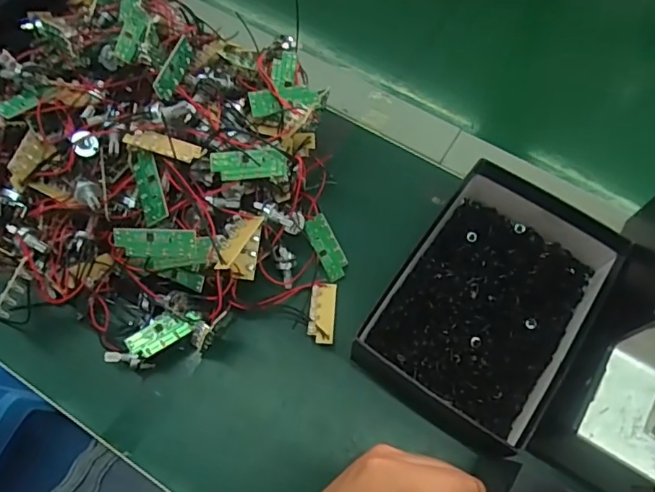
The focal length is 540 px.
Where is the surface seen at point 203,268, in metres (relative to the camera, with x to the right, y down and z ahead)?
(-0.080, 0.014, 0.344)

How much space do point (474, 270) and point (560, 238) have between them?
0.07m

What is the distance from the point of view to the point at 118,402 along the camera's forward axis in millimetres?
350

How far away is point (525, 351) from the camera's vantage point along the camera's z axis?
1.160 feet

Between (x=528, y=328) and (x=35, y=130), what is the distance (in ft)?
1.18

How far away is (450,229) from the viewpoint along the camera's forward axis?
38.9 centimetres

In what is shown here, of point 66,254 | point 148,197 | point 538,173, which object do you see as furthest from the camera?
point 538,173

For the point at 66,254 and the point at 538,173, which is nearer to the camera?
the point at 66,254

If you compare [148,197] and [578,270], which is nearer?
[148,197]

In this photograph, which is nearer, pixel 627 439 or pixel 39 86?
pixel 627 439

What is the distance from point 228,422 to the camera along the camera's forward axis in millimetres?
347

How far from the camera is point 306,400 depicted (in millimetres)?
352

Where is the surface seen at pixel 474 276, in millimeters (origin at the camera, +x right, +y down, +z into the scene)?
(104, 22, 380)

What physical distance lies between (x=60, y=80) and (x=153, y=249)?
0.16 m

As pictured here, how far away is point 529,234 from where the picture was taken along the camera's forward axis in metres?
0.39

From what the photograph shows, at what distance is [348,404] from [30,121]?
28.6cm

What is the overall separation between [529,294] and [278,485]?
0.685 ft

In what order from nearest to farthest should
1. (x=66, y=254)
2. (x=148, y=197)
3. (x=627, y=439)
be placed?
(x=627, y=439)
(x=148, y=197)
(x=66, y=254)

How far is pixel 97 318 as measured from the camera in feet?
1.16

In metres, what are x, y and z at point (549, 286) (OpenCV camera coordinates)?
(0.154, 0.028, 0.372)

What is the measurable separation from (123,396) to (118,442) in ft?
0.09

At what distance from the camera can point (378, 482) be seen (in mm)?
252

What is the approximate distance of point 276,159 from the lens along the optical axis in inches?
13.21
